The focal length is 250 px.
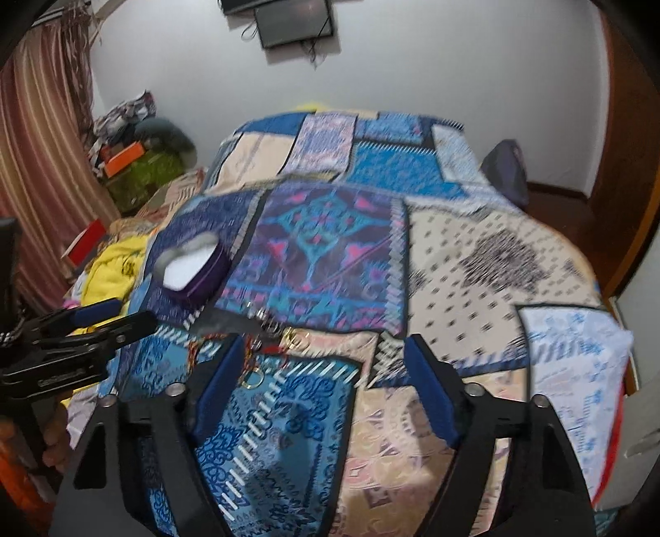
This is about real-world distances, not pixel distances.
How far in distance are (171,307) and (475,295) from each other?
0.321m

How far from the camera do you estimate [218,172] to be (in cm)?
59.8

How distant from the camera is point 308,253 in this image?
290 millimetres

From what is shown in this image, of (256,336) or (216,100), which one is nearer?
(256,336)

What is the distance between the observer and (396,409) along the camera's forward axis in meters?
0.163

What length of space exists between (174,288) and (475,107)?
1.637m

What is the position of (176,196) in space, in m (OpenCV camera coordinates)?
(-0.660, -0.349, 0.984)

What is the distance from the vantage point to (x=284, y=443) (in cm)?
14.5

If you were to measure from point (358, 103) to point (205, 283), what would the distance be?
1398 mm

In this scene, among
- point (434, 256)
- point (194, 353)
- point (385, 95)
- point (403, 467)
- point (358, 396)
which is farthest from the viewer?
point (385, 95)

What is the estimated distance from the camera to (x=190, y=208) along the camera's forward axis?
1.375ft

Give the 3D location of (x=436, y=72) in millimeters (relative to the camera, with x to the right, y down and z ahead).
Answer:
(625, -1092, 958)

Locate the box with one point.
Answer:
(190,268)

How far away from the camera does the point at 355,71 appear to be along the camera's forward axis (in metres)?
1.060

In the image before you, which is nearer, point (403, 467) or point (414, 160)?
point (403, 467)

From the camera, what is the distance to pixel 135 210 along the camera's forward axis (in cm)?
140.7

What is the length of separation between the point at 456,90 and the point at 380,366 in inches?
60.34

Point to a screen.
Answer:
(295, 20)

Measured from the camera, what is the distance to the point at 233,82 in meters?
1.160
